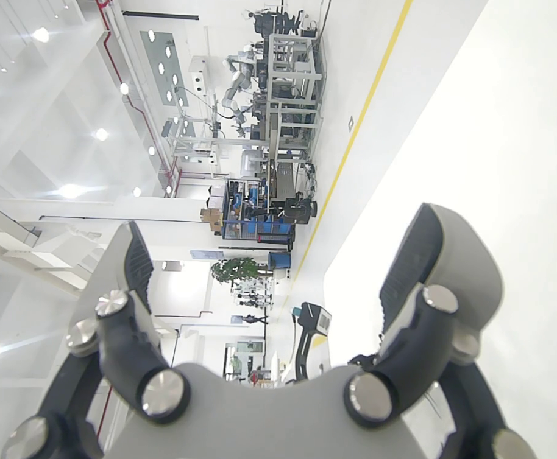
Looking through the camera, point (x=377, y=17) is about 2.10 metres away.
The depth of point (x=337, y=170) is 3.10 metres.
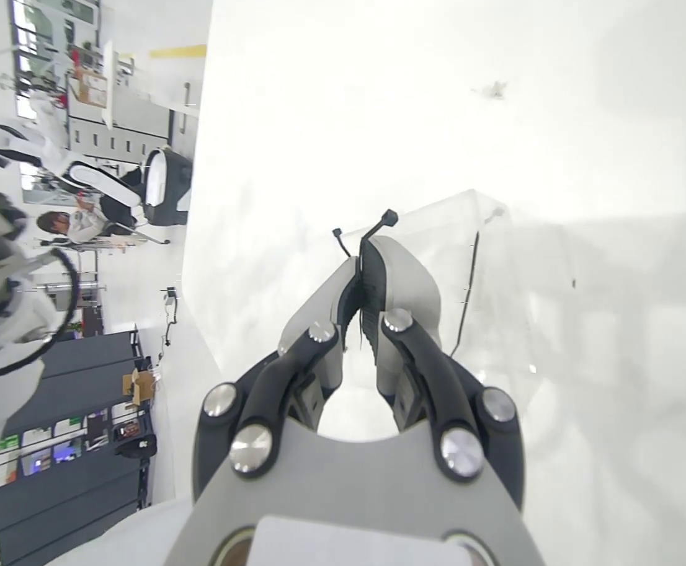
Looking through the camera, point (x=49, y=37) is about 3.90 metres away.
The depth of point (x=430, y=369) is 0.08 metres.
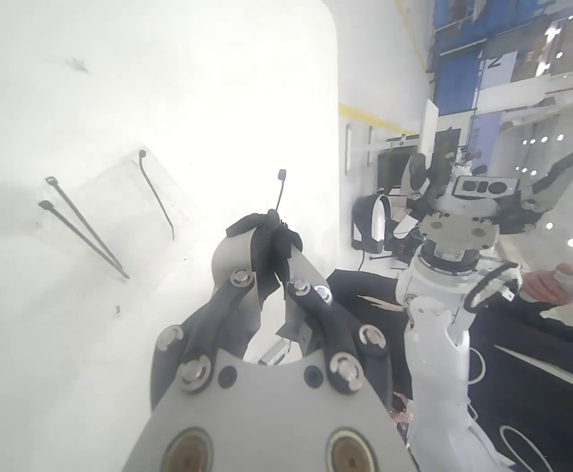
Looking through the camera, point (x=414, y=340) is about 0.32 metres away.
The depth of point (x=495, y=104) is 3.83 metres.
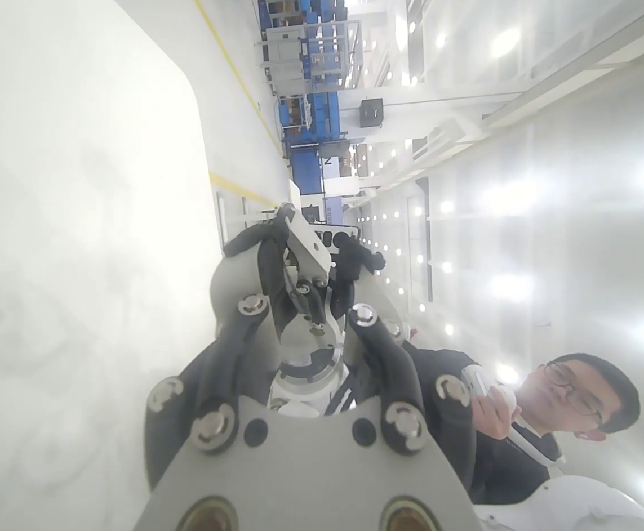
Looking through the camera, point (x=516, y=72) is about 3.85 metres away.
The depth of point (x=257, y=76) is 3.80 metres.
